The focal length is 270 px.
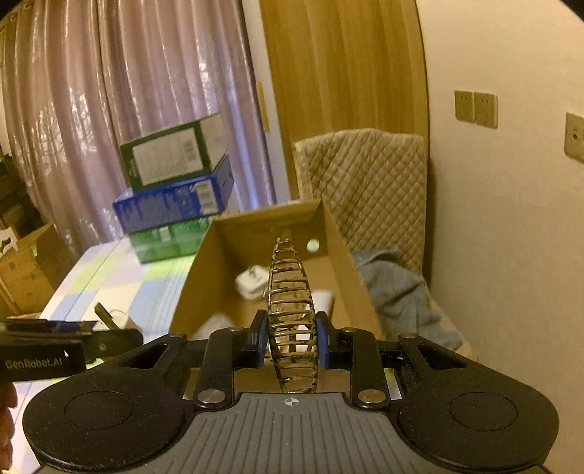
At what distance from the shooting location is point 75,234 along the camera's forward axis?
1.543 m

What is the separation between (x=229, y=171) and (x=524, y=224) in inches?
31.04

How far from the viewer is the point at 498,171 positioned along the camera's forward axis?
0.534 meters

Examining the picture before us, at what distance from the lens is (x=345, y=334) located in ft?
0.320

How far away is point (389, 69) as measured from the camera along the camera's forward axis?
659mm

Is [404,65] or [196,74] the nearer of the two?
[404,65]

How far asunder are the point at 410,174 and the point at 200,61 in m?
1.248

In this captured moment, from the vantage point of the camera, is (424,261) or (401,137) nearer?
(401,137)

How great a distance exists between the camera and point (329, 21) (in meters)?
0.565

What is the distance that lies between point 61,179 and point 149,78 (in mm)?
915

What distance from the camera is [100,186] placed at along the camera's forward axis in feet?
4.681

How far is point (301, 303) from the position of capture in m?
0.139

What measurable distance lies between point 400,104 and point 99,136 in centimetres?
164.2

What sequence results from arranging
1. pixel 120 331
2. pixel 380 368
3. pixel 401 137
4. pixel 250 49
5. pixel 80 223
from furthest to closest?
1. pixel 80 223
2. pixel 250 49
3. pixel 401 137
4. pixel 120 331
5. pixel 380 368

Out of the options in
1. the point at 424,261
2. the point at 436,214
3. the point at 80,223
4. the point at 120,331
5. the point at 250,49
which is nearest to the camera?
the point at 120,331

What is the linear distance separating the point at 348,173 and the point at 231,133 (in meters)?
0.999

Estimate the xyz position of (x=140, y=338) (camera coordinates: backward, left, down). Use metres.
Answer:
(-0.172, 0.110, 0.063)

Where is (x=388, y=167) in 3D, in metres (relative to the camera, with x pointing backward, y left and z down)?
(-0.756, -0.289, -0.254)

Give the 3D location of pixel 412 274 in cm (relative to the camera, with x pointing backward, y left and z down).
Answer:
(-76.5, -36.4, 6.7)

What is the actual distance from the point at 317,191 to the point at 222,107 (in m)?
0.982

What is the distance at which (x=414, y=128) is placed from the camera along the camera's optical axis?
0.767m

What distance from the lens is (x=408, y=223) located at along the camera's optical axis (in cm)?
83.5
